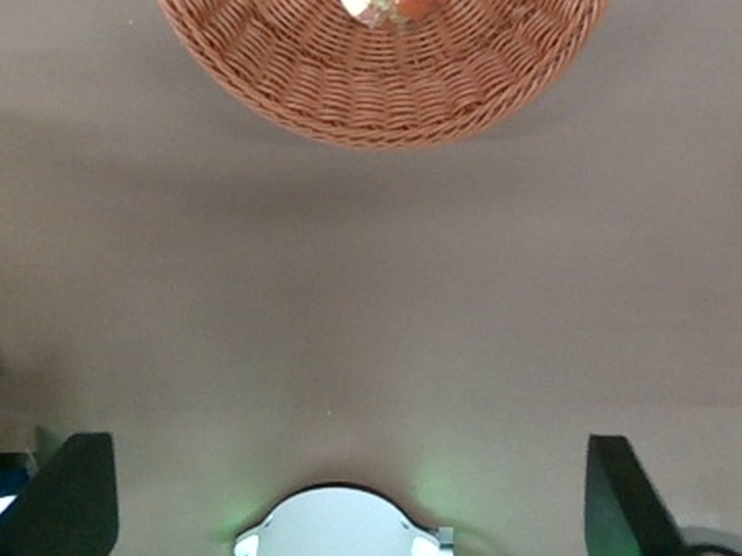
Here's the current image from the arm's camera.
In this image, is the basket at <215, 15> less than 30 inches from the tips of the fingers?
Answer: yes
